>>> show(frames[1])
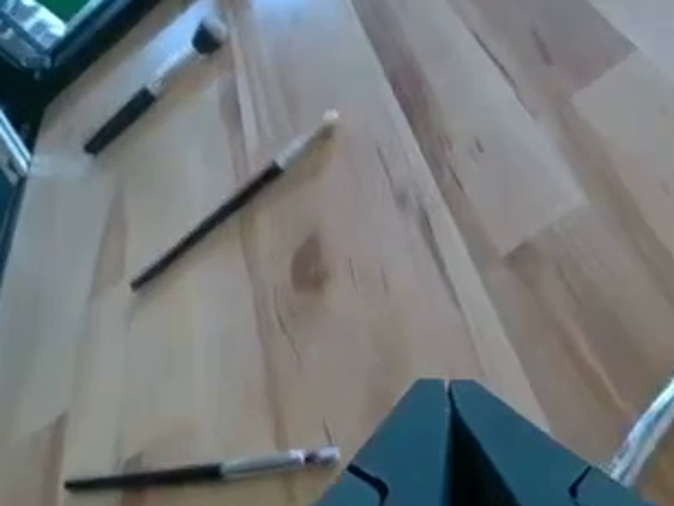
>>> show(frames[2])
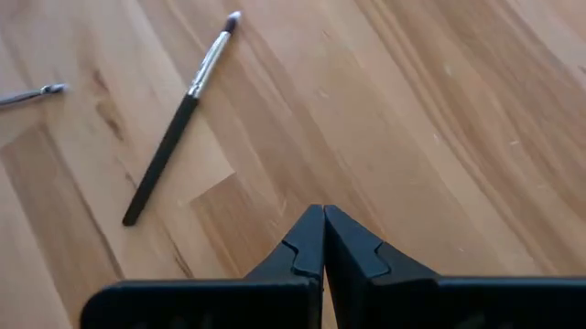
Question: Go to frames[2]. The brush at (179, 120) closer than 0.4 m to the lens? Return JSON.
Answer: {"answer": true}

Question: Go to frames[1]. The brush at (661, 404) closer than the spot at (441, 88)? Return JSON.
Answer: {"answer": true}

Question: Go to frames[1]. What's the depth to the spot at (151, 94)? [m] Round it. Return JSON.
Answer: {"answer_m": 0.52}

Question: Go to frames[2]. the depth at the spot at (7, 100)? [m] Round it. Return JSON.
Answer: {"answer_m": 0.19}

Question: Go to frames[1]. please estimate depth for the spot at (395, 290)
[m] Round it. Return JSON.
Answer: {"answer_m": 0.26}

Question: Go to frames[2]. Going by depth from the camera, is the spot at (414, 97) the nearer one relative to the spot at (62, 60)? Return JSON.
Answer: {"answer": true}

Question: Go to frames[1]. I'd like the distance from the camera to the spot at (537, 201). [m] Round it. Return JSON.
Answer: {"answer_m": 0.24}

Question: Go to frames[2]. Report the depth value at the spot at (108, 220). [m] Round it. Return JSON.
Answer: {"answer_m": 0.17}

